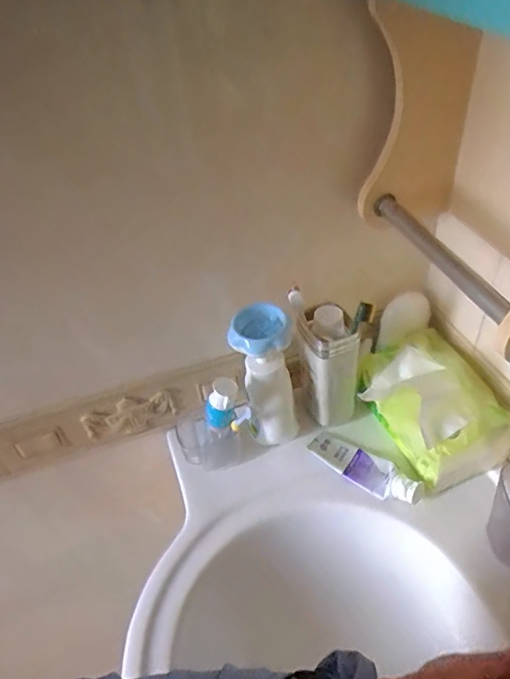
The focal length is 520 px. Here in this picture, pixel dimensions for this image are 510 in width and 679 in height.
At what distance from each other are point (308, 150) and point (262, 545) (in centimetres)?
45.3

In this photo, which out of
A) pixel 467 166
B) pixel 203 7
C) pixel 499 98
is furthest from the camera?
pixel 467 166

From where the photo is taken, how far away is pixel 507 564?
54.4 centimetres

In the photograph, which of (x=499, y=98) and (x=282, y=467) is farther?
(x=282, y=467)

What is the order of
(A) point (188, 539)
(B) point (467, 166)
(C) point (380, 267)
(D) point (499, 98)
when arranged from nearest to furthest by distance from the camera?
(D) point (499, 98)
(B) point (467, 166)
(A) point (188, 539)
(C) point (380, 267)

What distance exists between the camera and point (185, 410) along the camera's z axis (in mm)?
693

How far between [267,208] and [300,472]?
0.321 m

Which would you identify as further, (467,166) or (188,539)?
(188,539)

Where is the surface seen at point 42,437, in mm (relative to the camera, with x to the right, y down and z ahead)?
(-263, 123, 646)

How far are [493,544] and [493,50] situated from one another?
1.588 ft

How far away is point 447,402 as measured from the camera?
0.573 m

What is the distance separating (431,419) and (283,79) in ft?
1.249

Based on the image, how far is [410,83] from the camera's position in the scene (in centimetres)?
47.8

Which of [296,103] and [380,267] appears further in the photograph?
[380,267]

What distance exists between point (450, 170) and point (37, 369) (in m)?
0.507

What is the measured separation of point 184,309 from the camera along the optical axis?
0.644m

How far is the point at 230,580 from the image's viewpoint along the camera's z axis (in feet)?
1.903

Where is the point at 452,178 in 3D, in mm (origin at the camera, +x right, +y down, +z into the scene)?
(208, -169, 556)

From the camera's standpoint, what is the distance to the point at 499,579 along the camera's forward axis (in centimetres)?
54.3

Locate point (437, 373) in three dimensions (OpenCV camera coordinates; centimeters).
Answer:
(21.5, 4.0, 60.4)

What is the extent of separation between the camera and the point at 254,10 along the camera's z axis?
1.530 feet

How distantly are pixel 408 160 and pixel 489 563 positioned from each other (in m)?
0.436

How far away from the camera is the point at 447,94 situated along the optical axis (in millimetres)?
498
